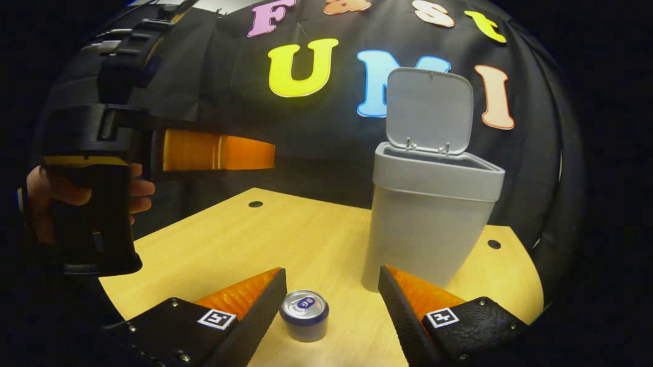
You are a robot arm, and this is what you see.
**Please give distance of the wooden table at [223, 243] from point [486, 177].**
58.0 centimetres

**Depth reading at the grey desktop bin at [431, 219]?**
24.2 centimetres

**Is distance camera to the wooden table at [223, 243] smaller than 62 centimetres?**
Yes

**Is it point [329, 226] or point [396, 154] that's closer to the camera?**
Point [396, 154]

